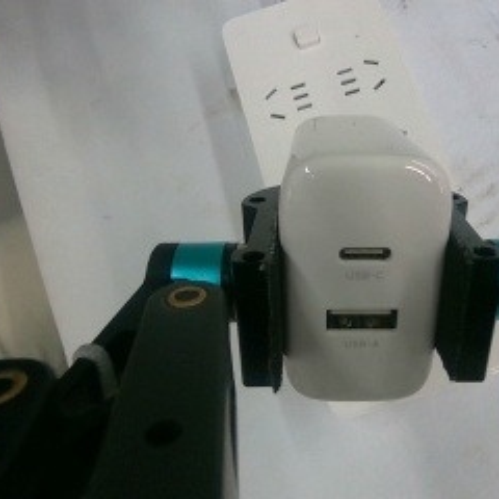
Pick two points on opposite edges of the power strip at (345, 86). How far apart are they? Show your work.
Actual span ≈ 8.4 cm
Opposite edges: (247, 114), (407, 69)
Apparent span = sqrt((407 - 247)^2 + (114 - 69)^2) = 166 px
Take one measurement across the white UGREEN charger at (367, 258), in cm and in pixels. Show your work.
Actual span ≈ 3.2 cm
Opposite edges: (285, 258), (441, 258)
Apparent span = 441 - 285 = 156 px
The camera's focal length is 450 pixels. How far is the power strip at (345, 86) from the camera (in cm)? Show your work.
Distance from the camera = focal length * actual span / apparent span = 450 * 8.4 / 166 = 22.8 cm
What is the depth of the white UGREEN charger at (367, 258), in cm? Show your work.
Distance from the camera = focal length * actual span / apparent span = 450 * 3.2 / 156 = 9.2 cm
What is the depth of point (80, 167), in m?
0.266
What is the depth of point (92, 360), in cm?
6.6
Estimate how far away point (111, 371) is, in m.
0.068
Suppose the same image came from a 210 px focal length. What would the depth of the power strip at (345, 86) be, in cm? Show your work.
Distance from the camera = focal length * actual span / apparent span = 210 * 8.4 / 166 = 10.6 cm
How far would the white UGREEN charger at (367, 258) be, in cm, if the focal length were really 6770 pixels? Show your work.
Distance from the camera = focal length * actual span / apparent span = 6770 * 3.2 / 156 = 138.9 cm
